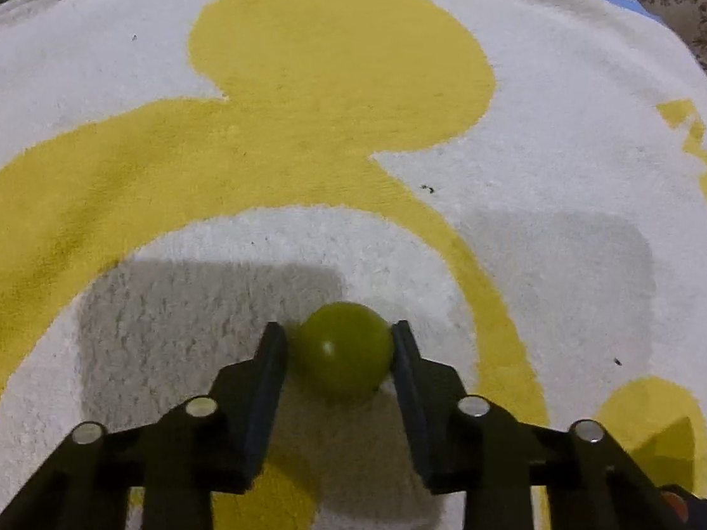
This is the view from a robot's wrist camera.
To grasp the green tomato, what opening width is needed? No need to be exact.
Approx. 3 centimeters.
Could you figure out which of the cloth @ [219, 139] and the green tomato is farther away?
The cloth.
